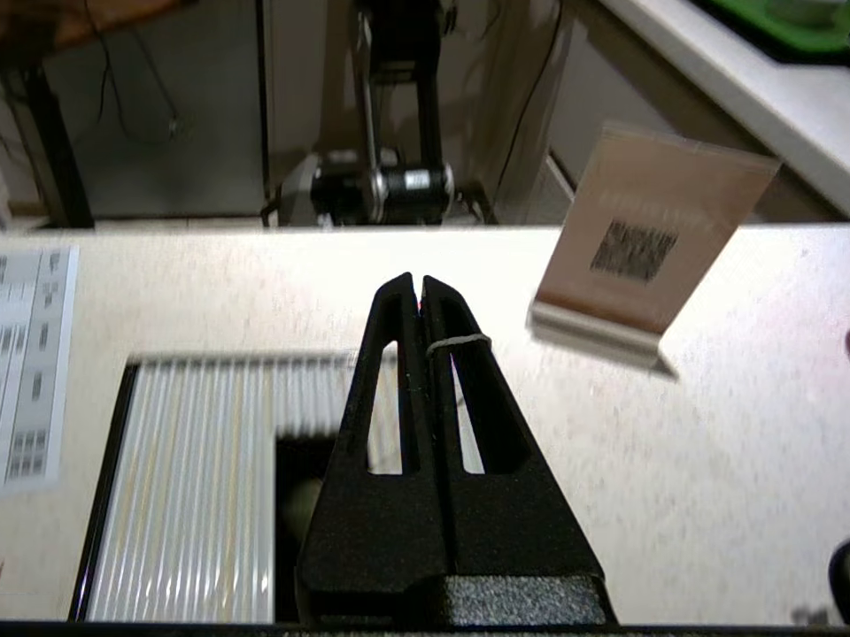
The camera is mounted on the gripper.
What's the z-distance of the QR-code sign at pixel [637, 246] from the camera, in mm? 388 millimetres
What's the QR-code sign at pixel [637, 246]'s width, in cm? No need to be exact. 4 centimetres
